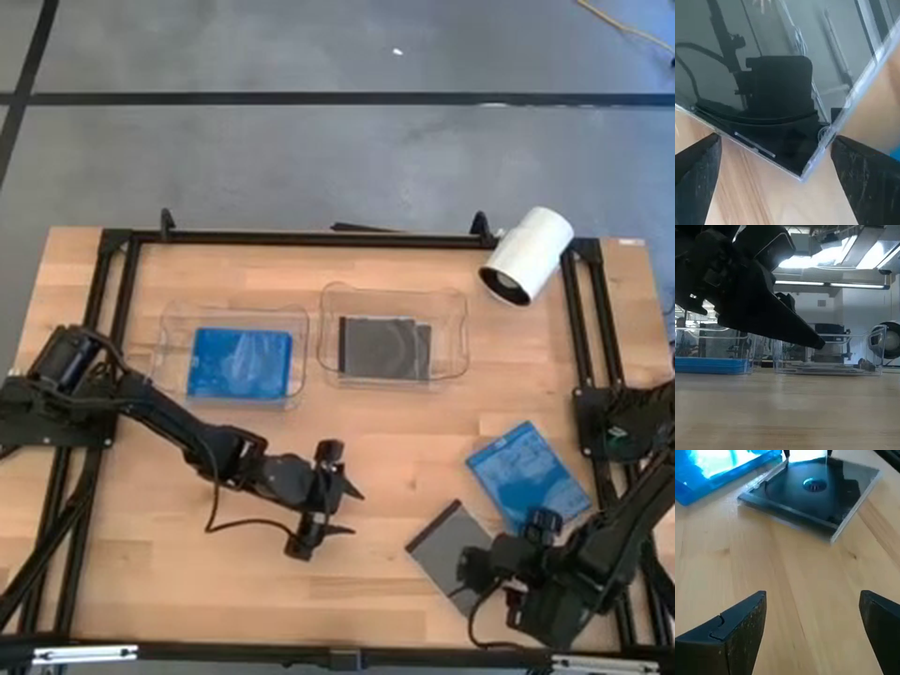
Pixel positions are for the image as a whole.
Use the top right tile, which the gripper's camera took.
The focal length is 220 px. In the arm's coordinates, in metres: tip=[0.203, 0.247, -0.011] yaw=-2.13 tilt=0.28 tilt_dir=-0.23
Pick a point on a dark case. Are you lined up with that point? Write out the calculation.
Dark case: at (746, 61)
Going straight down, the gripper lands at: (781, 145)
Error right in the picture ≈ -0.017 m
Error up in the picture ≈ 0.041 m
Picture right, in the arm's axes = (cos(yaw), sin(yaw)) = (cos(-2.13), sin(-2.13)) = (-0.531, -0.848)
Picture up, in the arm's axes = (-sin(yaw), cos(yaw)) = (0.848, -0.531)
Move = error right × picture right + error up × picture up = -0.017 × (-0.531, -0.848) + 0.041 × (0.848, -0.531) = (0.044, -0.007) m
Goal = tip + move = (0.203, 0.247) + (0.044, -0.007) = (0.247, 0.240) m
Length of the move = √(0.044² + (-0.007)²) = 0.045 m
Lined up (within 0.02 m)? 0.045 ≥ 0.02, so no
